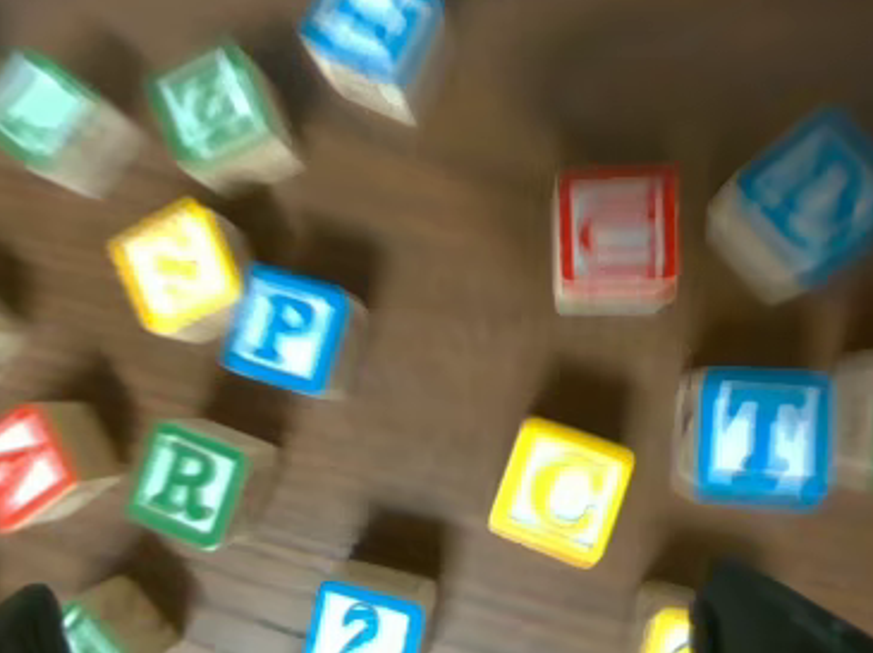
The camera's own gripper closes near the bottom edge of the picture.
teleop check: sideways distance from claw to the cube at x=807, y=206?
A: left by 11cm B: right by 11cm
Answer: B: right by 11cm
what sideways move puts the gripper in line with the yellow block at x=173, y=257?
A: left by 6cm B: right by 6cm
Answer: A: left by 6cm
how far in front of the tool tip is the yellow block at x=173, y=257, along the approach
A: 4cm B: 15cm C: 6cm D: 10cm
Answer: B: 15cm
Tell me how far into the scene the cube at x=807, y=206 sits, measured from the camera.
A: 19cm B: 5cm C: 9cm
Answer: A: 19cm
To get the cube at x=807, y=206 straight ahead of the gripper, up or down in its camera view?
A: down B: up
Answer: B: up
